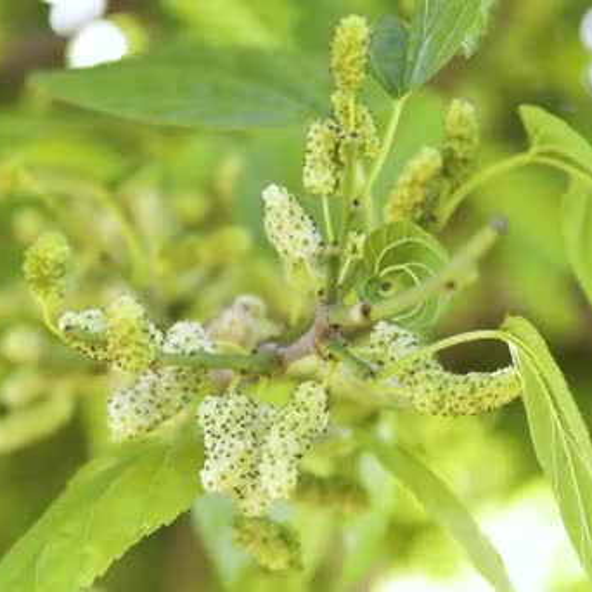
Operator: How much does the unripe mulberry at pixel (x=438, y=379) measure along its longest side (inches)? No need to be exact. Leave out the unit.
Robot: 1
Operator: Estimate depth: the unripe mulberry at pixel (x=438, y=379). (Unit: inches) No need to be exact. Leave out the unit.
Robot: 17
